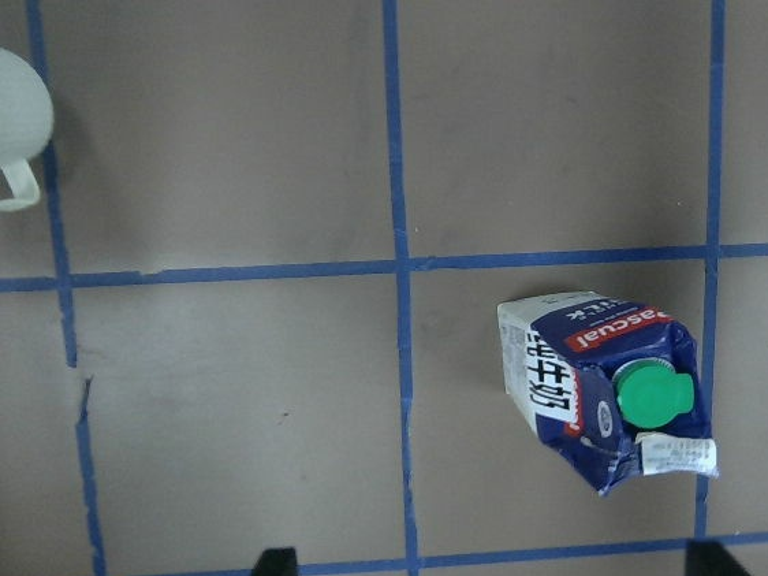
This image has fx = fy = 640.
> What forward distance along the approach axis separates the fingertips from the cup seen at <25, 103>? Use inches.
approx. 10 inches
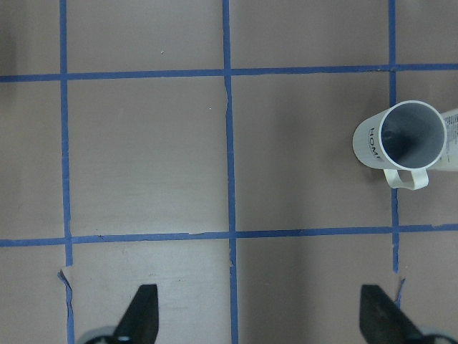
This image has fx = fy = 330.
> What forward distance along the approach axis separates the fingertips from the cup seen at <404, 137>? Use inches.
approx. 13 inches
